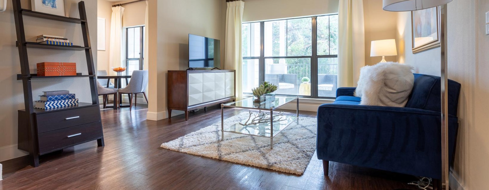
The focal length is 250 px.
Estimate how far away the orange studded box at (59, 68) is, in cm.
238.9
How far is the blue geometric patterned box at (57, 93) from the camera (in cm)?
250.4
